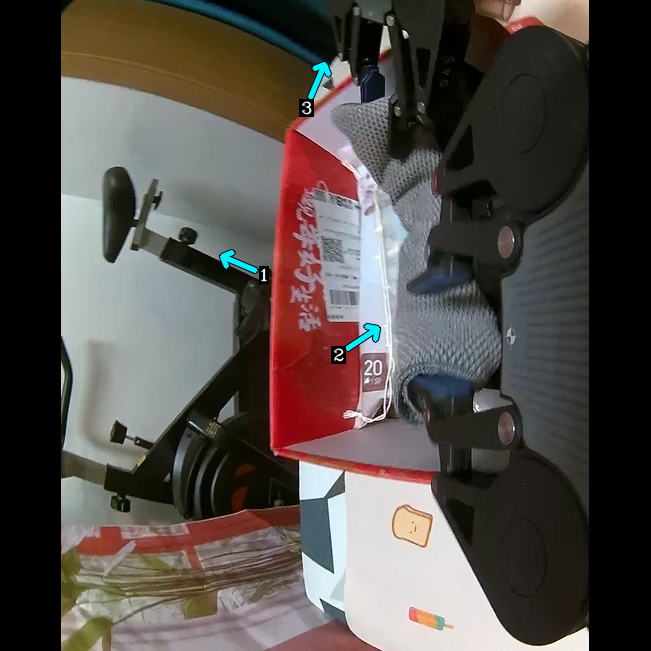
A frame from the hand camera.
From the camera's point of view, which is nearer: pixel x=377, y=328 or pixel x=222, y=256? pixel x=377, y=328
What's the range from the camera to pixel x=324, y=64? ~68.4 cm
